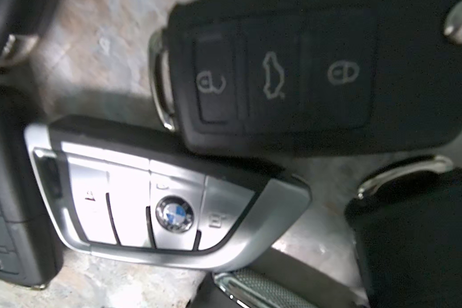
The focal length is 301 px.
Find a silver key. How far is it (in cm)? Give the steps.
Pixel: (164, 208)
Endpoints: (35, 174), (290, 225)
Size in the image = √((290 - 35)² + (225 - 174)²) = 260 px
True size ≈ 7.4 cm
Depth = focal length × true size / size in the image = 301 × 7.4 / 260 = 8.6 cm
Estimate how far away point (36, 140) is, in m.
0.082
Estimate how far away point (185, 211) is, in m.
0.083
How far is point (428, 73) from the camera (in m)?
0.062
